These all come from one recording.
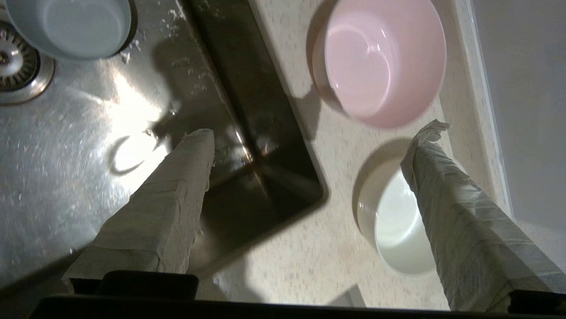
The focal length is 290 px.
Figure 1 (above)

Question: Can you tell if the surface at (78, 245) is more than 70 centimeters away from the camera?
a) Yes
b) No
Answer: b)

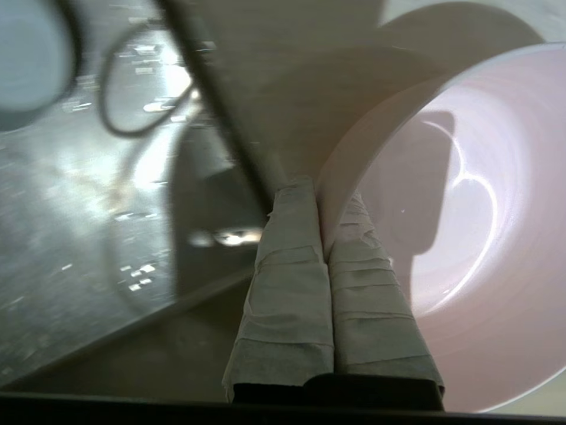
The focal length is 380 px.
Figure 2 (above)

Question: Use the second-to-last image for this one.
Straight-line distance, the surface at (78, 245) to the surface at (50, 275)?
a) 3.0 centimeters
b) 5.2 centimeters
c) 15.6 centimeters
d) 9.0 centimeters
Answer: b)

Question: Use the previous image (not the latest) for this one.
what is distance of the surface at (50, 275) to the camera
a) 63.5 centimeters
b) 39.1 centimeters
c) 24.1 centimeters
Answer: b)

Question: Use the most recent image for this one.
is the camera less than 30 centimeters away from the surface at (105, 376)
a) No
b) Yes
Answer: a)

